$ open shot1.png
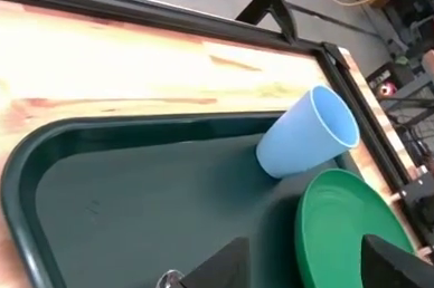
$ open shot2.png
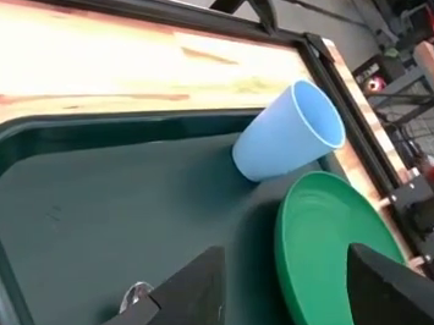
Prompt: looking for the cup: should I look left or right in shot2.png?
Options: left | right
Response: right

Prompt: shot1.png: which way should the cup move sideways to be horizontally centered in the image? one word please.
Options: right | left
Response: left

